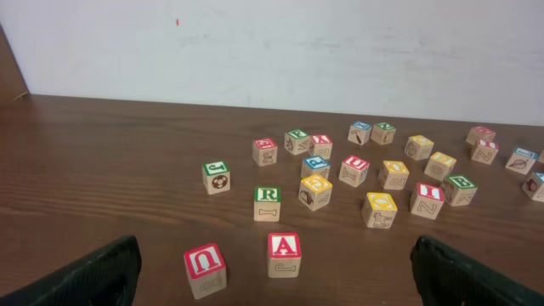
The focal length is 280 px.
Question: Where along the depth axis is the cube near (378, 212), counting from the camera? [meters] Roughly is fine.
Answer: 0.32 m

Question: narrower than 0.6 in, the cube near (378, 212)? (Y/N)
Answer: N

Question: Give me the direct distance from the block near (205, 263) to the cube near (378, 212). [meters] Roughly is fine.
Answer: 0.20 m

